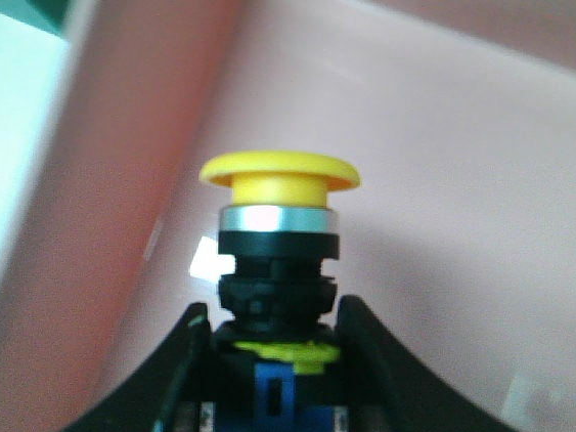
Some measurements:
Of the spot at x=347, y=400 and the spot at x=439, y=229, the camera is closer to the spot at x=347, y=400.
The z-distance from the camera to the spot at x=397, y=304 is 213 millimeters.
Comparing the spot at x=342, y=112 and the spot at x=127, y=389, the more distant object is the spot at x=342, y=112.
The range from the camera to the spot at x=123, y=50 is 163 millimeters.
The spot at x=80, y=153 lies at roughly 159 millimeters from the camera.
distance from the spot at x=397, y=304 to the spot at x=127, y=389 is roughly 152 millimeters
